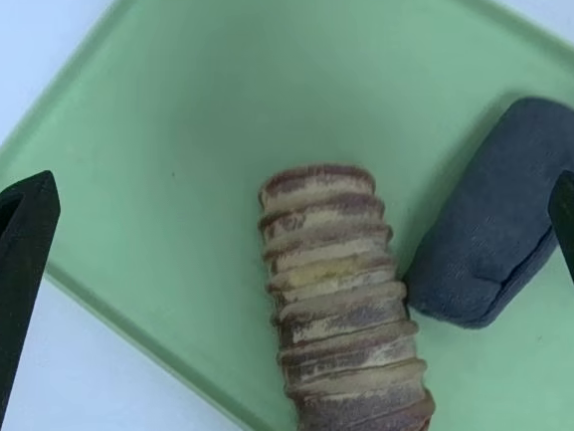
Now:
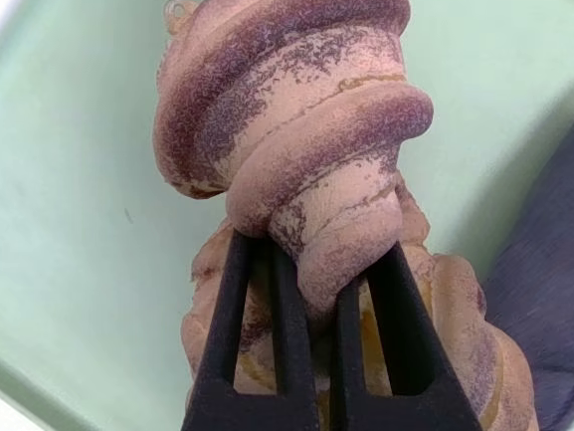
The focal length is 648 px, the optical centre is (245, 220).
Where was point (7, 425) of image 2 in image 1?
[77, 330]
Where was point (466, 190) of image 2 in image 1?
[424, 165]
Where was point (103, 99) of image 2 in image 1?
[161, 93]
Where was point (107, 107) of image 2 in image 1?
[164, 99]
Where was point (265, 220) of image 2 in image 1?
moved
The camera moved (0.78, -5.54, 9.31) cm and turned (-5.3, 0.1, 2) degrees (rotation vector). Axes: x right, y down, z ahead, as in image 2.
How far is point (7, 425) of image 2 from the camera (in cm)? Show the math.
Match in image 1: (77, 330)
Lens distortion: small
Corrected for the turn = (77, 330) rotated by (5.3, -0.1, -2) degrees = (81, 275)
Shift in y = 275 − 425 = -150 px
Pixels from centre = 275 − 220 = 55 px
Depth = (focal length × move down − pixels from centre × move ahead) / shift = (648 × (-5.54) − 55 × 9.31) / (-150) = (-3589.92 − 512.05) / (-150) = -4101.97 / (-150) = 27.3 cm
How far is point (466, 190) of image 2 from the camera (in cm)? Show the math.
Match in image 1: (424, 165)
Lens distortion: small
Corrected for the turn = (424, 165) rotated by (5.3, -0.1, -2) degrees = (422, 98)
Shift in y = 98 − 190 = -92 px
Pixels from centre = 98 − 220 = -122 px
Depth = (focal length × move down − pixels from centre × move ahead) / shift = (648 × (-5.54) − (-122) × 9.31) / (-92) = (-3589.92 − (-1135.82)) / (-92) = -2454.1 / (-92) = 26.7 cm
